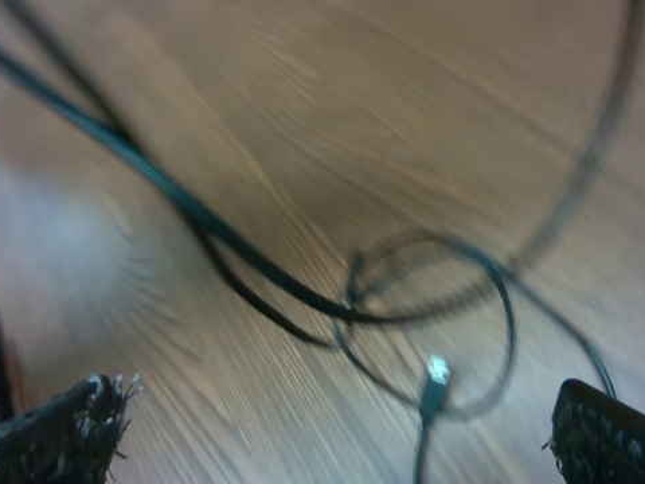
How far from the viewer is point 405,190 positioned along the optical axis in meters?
0.40

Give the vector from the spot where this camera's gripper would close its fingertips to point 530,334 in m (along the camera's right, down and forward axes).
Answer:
(0.150, 0.034, 0.221)

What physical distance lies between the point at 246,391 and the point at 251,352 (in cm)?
3.4

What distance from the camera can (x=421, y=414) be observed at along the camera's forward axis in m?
0.32

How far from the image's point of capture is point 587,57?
15.27 inches

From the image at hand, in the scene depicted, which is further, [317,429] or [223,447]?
[223,447]

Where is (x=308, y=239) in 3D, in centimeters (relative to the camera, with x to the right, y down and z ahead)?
(-1.3, -0.2, 42.2)

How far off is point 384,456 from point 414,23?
0.44 metres

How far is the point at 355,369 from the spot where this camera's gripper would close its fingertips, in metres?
0.27

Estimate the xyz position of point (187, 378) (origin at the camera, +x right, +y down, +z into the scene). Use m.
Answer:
(-0.125, 0.127, 0.411)

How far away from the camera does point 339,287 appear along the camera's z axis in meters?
0.39

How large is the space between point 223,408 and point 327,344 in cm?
10.8

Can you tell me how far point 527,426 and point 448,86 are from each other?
317mm

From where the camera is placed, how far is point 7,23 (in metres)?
0.72

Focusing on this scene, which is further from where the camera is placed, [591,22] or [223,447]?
[591,22]

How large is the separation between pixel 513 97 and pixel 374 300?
232 millimetres

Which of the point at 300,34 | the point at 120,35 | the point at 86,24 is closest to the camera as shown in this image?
the point at 300,34

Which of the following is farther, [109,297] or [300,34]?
[300,34]

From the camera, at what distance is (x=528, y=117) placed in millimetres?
386

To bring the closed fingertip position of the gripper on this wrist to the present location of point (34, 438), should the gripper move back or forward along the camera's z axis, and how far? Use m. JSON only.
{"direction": "back", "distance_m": 0.023}

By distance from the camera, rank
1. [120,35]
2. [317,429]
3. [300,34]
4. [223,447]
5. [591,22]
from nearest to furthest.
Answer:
1. [317,429]
2. [223,447]
3. [591,22]
4. [300,34]
5. [120,35]

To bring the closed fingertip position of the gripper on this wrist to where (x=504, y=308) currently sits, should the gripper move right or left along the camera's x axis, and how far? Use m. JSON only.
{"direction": "right", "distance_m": 0.137}

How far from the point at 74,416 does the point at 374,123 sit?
1.347 ft

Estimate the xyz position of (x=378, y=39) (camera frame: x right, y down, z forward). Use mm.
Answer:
(65, -232, 495)

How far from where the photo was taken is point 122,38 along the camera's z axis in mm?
702

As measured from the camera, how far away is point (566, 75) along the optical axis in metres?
0.39

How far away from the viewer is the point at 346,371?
0.36 meters
